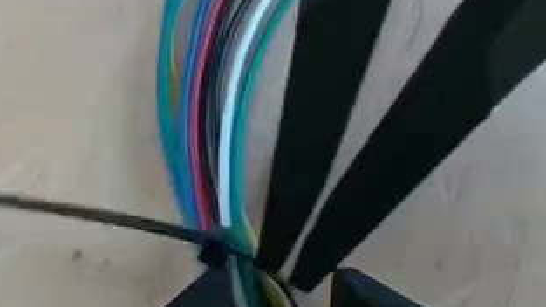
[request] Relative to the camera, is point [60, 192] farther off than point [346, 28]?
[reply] yes
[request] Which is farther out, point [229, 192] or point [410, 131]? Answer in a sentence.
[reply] When point [229, 192] and point [410, 131] are compared by camera distance, the farther is point [229, 192].
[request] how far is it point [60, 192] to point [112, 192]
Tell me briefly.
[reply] Between point [60, 192] and point [112, 192], the distance is 1.2 cm.
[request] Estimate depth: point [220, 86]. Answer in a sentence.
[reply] In this image, the depth of point [220, 86] is roughly 14.1 cm.
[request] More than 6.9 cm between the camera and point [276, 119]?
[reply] yes
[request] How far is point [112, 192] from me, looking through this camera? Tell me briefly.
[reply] The camera's distance to point [112, 192] comes out to 12.7 cm.
